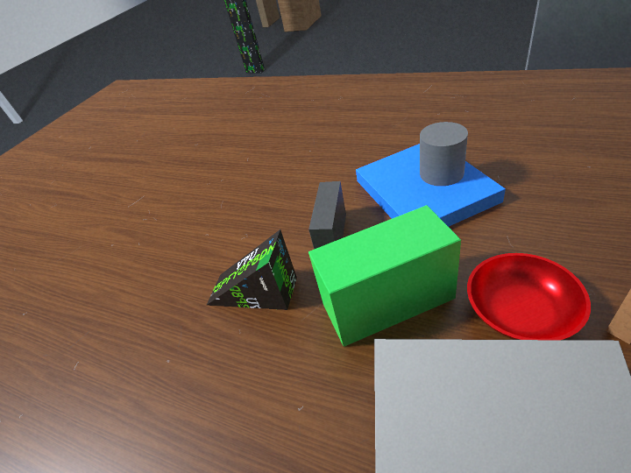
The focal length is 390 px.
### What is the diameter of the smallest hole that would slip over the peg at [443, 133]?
50 mm

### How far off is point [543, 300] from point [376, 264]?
157 mm

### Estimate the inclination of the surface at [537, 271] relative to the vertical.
37 deg

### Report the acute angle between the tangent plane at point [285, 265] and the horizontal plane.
90 deg

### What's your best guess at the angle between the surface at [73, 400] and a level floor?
0 deg

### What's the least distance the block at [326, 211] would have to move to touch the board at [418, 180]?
41 mm

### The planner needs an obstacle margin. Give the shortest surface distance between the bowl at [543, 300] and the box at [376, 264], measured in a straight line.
8 mm

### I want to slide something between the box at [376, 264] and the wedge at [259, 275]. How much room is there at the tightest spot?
36 mm

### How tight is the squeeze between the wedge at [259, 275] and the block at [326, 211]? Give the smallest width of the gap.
29 mm

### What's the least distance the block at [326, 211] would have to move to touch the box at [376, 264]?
45 mm

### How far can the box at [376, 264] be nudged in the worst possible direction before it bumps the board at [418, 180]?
32 mm

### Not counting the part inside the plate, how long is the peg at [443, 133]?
53 mm

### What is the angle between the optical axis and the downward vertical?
47 deg

